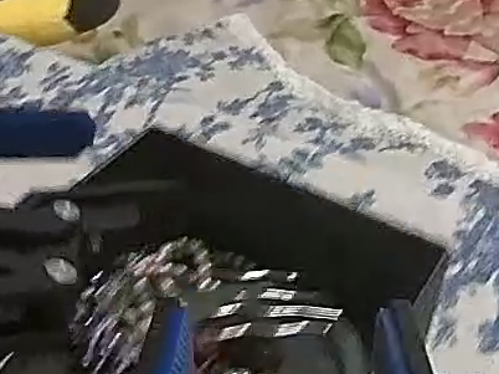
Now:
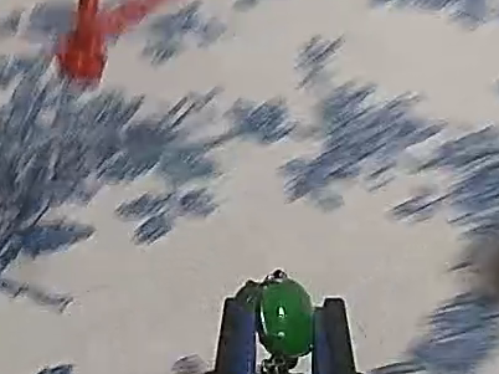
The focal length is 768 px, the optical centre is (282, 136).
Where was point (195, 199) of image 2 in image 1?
out of view
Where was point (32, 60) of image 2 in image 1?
out of view
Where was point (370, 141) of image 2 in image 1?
out of view
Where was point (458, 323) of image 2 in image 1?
out of view
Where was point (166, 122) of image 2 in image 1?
out of view
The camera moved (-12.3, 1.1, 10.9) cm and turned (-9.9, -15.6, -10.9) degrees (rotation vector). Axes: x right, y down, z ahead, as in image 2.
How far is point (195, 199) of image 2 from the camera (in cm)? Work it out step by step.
In image 1: out of view, so can't triangulate
Estimated depth ≈ 19.3 cm
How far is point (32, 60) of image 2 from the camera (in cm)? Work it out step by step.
In image 1: out of view, so can't triangulate
Estimated depth ≈ 23.1 cm
